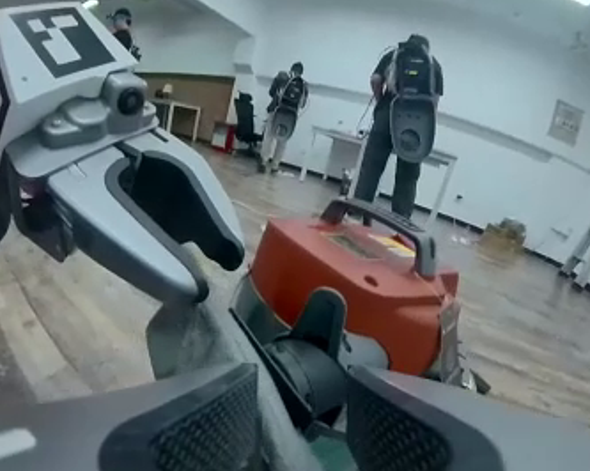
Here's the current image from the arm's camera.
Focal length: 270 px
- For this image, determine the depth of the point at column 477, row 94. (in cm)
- 322.6 centimetres
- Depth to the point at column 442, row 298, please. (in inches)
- 9.4 inches
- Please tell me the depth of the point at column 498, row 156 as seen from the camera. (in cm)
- 334.8 centimetres
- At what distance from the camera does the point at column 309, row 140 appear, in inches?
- 166.9 inches
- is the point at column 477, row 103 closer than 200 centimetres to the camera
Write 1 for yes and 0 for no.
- 0
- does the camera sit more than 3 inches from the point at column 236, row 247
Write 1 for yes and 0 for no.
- 1
